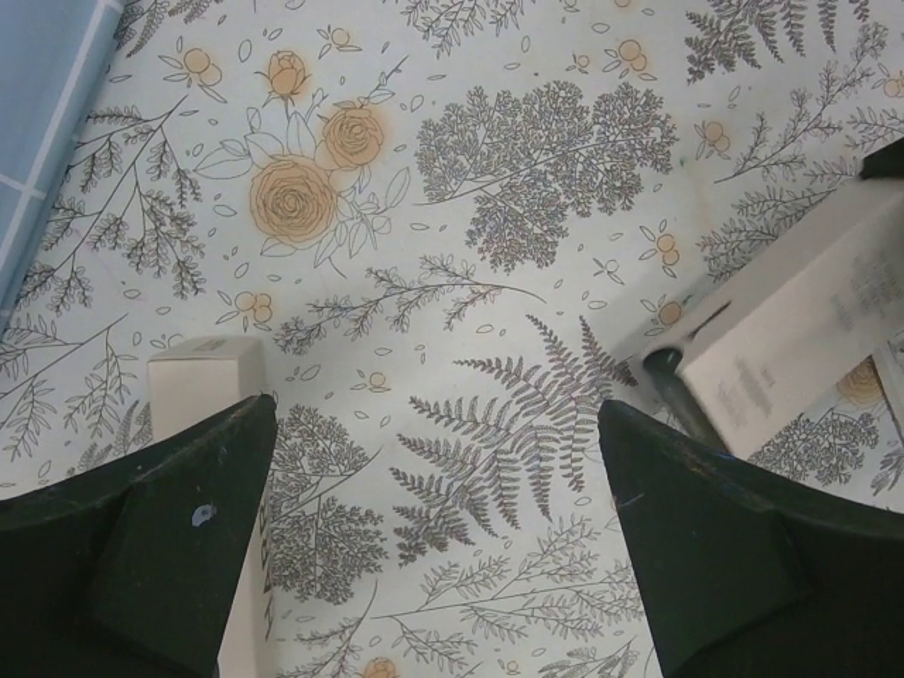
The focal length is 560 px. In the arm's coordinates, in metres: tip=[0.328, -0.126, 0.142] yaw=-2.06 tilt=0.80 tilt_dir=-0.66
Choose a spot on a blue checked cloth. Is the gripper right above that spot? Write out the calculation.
Blue checked cloth: pixel (54, 41)
Where the gripper would land: (395, 356)
Error right in the image ~ -0.139 m
Error up in the image ~ 0.133 m
Image right, in the arm's axes = (cos(yaw), sin(yaw)) = (cos(-2.06), sin(-2.06)) = (-0.470, -0.883)
Image up, in the arm's axes = (-sin(yaw), cos(yaw)) = (0.883, -0.470)
Move = error right * image right + error up * image up = -0.139 * (-0.470, -0.883) + 0.133 * (0.883, -0.470) = (0.183, 0.060) m
Target = tip + move = (0.328, -0.126) + (0.183, 0.060) = (0.511, -0.066) m
Length of the move = sqrt(0.183**2 + 0.060**2) = 0.193 m
Lined up (within 0.02 m)? 0.193 >= 0.02, so no
